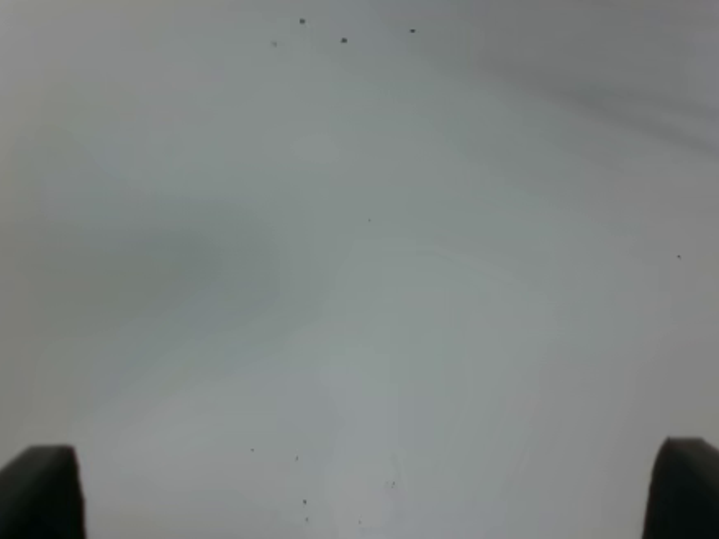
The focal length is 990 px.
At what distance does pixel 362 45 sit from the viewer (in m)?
0.345

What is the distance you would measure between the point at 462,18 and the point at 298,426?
0.495 feet

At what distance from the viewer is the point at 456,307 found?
1.077ft

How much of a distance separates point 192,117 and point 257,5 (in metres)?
0.046

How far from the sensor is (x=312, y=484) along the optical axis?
31.7cm

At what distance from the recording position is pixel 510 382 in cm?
32.4

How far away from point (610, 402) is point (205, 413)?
0.130 m

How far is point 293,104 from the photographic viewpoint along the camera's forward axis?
34.0 centimetres

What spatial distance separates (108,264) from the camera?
328 millimetres

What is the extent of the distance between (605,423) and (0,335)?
197mm

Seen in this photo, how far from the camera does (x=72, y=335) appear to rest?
0.323 m

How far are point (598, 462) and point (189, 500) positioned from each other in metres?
0.130

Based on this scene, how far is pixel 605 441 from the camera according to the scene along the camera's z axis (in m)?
0.322

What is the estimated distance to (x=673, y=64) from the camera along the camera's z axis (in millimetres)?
347

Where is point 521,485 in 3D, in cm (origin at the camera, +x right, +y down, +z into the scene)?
(5.1, 6.8, 31.9)

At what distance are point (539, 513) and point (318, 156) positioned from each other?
136mm

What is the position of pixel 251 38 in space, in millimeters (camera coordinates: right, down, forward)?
(-38, -80, 345)

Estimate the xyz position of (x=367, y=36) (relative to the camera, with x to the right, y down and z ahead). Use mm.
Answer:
(3, -81, 345)
